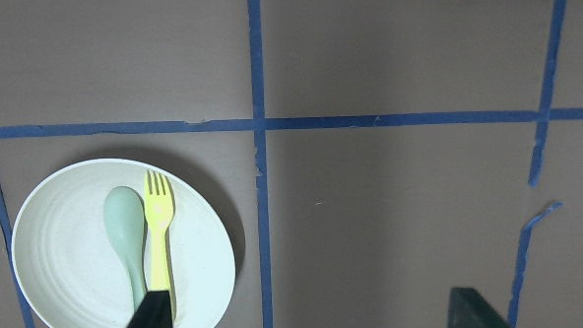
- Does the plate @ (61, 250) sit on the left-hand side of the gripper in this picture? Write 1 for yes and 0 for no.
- 1
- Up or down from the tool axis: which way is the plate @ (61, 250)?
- Down
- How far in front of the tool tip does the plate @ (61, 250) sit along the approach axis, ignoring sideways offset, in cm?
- Around 26.0 centimetres
